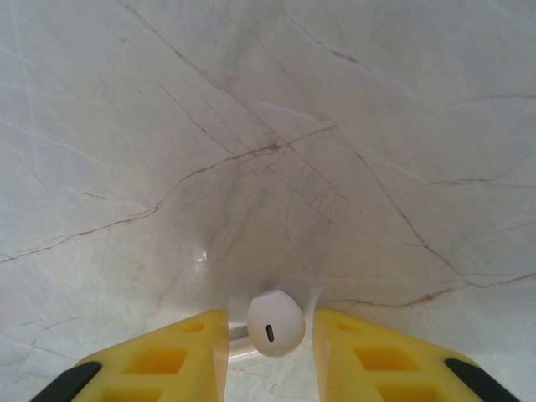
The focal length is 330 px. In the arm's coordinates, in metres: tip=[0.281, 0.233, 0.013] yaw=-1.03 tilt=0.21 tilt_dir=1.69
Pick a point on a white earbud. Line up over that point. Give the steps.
White earbud: pixel (274, 322)
Spot straight below the gripper: (269, 326)
Error right in the image ~ 0.002 m
Error up in the image ~ 0.005 m
Image right, in the arm's axes = (cos(yaw), sin(yaw)) = (cos(-1.03), sin(-1.03)) = (0.515, -0.857)
Image up, in the arm's axes = (-sin(yaw), cos(yaw)) = (0.857, 0.515)
Move = error right * image right + error up * image up = 0.002 * (0.515, -0.857) + 0.005 * (0.857, 0.515) = (0.005, 0.001) m
Goal = tip + move = (0.281, 0.233) + (0.005, 0.001) = (0.286, 0.234) m
Distance to move = sqrt(0.005**2 + 0.001**2) = 0.005 m
Already lined up (within 0.02 m)? 0.005 < 0.02, so yes
